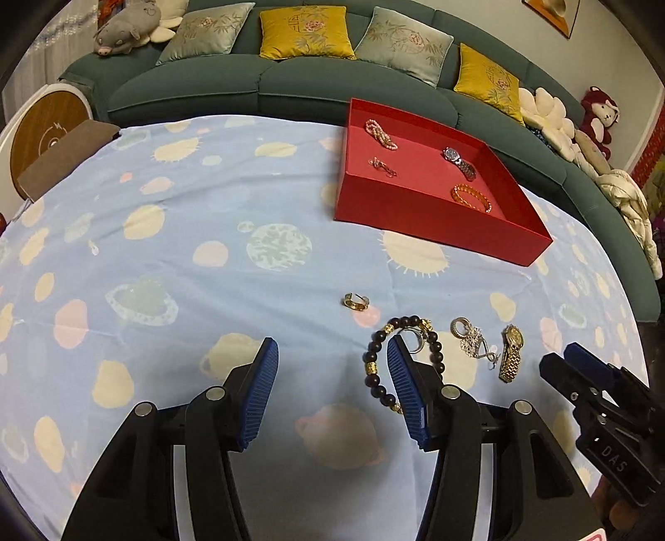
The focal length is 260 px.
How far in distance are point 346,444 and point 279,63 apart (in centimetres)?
110.3

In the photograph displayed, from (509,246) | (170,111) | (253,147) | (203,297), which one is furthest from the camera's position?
(170,111)

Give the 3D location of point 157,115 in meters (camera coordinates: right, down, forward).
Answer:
(-0.675, -0.624, 0.659)

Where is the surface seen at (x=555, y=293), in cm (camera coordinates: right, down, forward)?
(28.1, 1.7, 23.6)

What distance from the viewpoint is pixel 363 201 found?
0.204 m

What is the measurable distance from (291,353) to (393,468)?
9.7 cm

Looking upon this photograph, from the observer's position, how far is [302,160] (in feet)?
0.907

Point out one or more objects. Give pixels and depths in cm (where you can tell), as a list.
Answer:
- dark bead bracelet (371, 366)
- gold ring (356, 302)
- red tray (432, 221): 21.2 cm
- gold watch (510, 353): 17.5 cm

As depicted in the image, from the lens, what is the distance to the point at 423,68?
83.8cm

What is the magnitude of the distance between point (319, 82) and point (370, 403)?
0.891 m

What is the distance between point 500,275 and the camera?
0.749 ft

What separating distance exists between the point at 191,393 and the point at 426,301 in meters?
0.178

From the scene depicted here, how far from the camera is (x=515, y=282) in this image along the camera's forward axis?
0.228 m

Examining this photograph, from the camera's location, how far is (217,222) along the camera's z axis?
20.4 cm

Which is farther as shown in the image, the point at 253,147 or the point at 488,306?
the point at 253,147

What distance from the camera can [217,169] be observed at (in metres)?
0.246

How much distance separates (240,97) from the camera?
0.668 m

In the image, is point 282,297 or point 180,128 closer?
point 282,297
